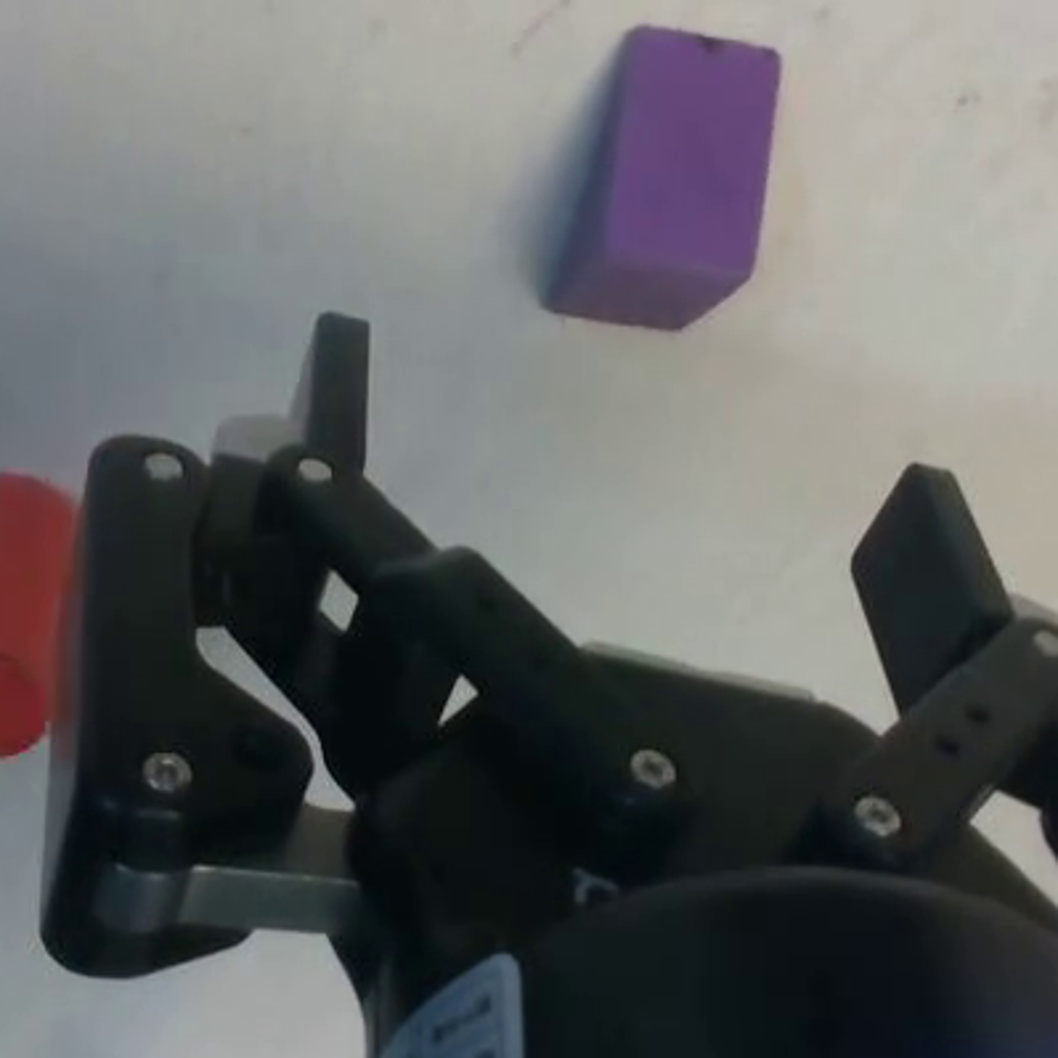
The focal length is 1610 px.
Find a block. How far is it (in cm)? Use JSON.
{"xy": [669, 176], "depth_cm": 28.8}
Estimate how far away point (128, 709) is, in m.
0.150
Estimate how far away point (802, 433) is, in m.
0.349
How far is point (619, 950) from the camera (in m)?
0.118
